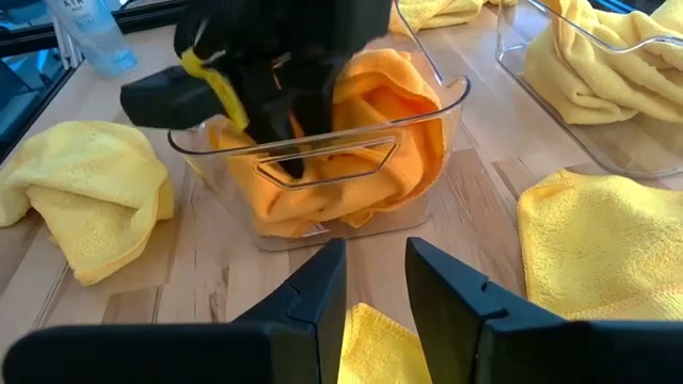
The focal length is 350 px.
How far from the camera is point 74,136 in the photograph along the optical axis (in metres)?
0.319

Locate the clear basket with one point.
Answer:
[428,122]

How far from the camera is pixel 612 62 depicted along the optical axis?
0.900 feet

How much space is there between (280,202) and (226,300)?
3.36 inches

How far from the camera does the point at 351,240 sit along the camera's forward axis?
0.255 meters

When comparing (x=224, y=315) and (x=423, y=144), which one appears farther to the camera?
(x=224, y=315)

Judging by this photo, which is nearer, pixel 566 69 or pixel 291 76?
pixel 291 76

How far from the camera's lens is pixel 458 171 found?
0.950 feet

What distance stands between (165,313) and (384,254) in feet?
0.507

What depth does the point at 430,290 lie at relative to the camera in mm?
83

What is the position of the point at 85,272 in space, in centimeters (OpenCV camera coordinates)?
(-18.4, 5.6, 24.5)

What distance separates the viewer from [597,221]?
219 millimetres

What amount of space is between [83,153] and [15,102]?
257.8 centimetres

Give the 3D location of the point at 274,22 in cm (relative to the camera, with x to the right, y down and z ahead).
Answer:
(-3.7, -9.2, 18.6)

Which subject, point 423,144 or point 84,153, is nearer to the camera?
point 423,144

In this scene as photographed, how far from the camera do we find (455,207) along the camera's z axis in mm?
264

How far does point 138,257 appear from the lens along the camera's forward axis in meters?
0.269

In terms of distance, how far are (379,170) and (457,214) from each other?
0.304 feet
